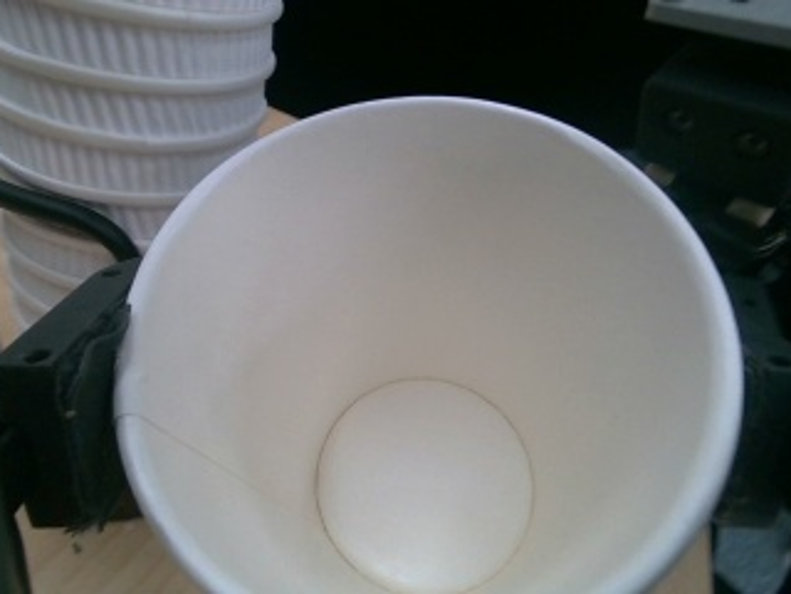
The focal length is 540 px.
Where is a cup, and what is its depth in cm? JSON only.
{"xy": [431, 372], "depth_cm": 13.4}
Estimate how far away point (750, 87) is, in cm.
14.4
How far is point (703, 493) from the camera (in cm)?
6.1
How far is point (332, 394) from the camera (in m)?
0.13
